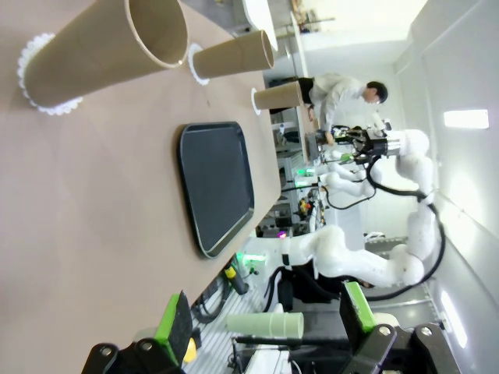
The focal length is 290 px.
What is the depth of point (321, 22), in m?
3.62
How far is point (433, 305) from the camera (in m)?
3.34
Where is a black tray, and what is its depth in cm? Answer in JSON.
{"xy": [215, 174], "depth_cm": 61.2}
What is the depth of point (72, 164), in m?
0.27
